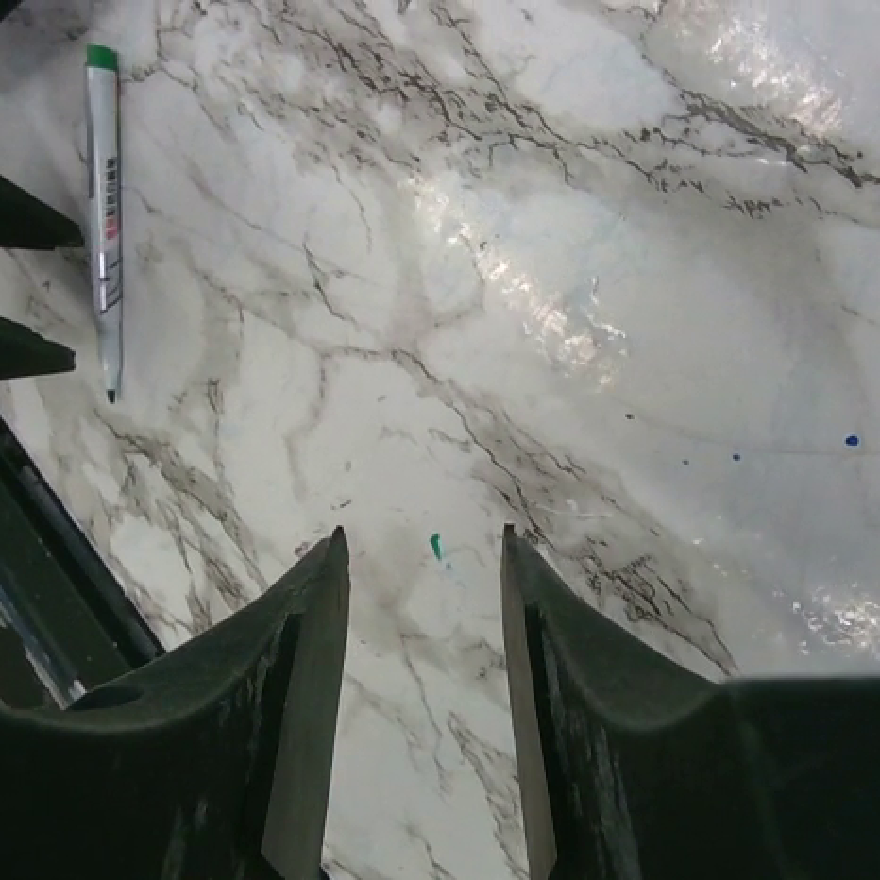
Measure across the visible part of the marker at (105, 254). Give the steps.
Real span ≈ 13.6 cm
Endpoints: (100, 45), (109, 400)
Apparent span = √((109 - 100)² + (400 - 45)²) = 355 px
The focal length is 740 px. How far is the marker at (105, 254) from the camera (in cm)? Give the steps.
Distance from the camera = focal length × real span / apparent span = 740 × 13.6 / 355 = 28.3 cm
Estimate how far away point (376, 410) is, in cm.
24.5
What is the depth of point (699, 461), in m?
0.19
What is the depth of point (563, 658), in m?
0.09
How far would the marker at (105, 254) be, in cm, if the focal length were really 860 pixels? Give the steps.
Distance from the camera = focal length × real span / apparent span = 860 × 13.6 / 355 = 32.9 cm
